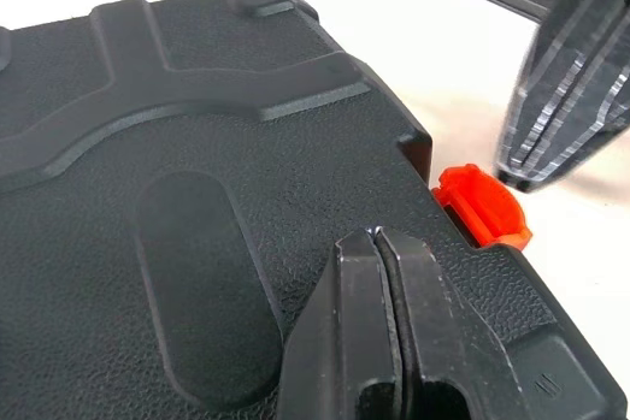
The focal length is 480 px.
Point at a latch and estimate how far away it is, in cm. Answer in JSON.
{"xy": [484, 208], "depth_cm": 12.2}
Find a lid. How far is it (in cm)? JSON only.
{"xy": [192, 231], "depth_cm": 10.7}
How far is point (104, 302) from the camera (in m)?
0.097
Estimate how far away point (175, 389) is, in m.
0.087
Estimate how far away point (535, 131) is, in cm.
10.4
